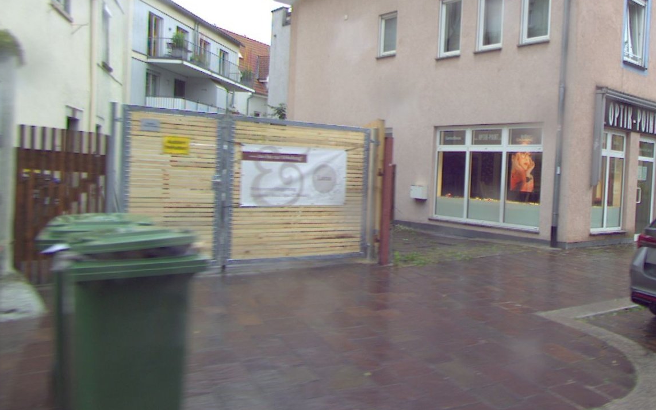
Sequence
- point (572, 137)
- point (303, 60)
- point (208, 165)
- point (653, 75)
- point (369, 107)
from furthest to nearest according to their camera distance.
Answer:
point (303, 60)
point (369, 107)
point (653, 75)
point (572, 137)
point (208, 165)

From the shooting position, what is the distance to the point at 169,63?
30.9m

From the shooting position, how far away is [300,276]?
25.6ft

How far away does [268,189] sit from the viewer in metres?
7.52

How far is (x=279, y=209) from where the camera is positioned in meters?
7.63

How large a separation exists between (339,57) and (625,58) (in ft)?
24.5

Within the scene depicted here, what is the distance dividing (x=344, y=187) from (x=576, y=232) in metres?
5.01

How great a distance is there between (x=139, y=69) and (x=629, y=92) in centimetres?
2463

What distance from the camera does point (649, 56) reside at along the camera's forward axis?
11.5m

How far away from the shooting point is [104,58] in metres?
15.5

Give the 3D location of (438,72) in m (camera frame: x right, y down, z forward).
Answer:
(2.48, -2.87, 12.45)

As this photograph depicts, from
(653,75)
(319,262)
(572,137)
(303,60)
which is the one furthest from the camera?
(303,60)

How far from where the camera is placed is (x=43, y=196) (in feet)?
20.4

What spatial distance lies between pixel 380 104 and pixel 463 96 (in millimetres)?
2702

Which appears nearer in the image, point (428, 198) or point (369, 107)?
point (428, 198)

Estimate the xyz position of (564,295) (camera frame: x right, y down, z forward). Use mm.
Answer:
(4394, 1644, 10100)

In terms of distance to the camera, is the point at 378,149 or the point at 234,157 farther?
the point at 378,149

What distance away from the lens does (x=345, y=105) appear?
1529 cm

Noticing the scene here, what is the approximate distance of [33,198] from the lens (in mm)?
6087

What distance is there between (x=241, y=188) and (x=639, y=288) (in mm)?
4721

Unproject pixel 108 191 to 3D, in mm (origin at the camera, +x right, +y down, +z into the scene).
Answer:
(-2361, -147, 6622)

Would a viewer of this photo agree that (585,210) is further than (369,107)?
No

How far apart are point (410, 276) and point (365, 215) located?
5.35 metres
